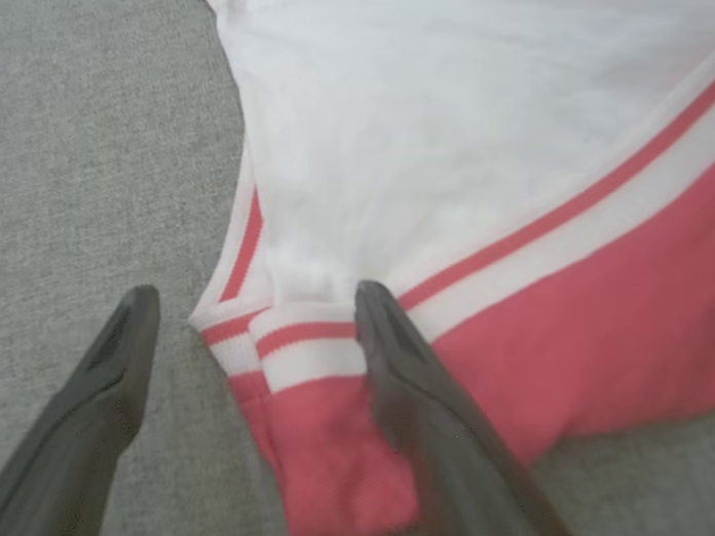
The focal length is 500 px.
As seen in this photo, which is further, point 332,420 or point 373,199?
point 373,199

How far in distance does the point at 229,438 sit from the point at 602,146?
0.100m

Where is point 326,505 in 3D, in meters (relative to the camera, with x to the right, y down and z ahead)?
(-0.005, 0.040, 0.085)

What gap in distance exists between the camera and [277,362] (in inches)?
3.76

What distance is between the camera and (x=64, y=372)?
100mm

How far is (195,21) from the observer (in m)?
0.154

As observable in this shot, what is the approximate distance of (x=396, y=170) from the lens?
115 mm

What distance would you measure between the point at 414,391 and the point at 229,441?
0.040m

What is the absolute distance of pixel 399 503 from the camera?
0.088 m

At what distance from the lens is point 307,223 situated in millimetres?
112

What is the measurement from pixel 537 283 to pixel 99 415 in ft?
0.271

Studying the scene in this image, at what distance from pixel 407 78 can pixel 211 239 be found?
0.063 m

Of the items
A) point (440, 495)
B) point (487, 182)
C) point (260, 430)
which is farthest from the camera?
point (487, 182)

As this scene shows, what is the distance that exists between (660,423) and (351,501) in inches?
2.34

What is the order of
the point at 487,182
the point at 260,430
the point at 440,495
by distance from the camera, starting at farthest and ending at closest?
the point at 487,182, the point at 260,430, the point at 440,495

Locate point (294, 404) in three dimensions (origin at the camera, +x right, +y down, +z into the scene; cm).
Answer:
(-1.2, 2.5, 9.2)

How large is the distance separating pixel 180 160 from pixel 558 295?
92 millimetres

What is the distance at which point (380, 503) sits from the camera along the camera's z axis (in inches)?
3.45

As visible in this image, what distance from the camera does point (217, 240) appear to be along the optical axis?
4.52 inches

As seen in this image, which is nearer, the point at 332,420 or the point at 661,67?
the point at 332,420

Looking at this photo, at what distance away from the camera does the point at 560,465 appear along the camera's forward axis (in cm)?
9.9

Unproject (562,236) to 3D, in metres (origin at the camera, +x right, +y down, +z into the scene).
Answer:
(0.040, -0.006, 0.110)

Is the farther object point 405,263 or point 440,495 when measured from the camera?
point 405,263
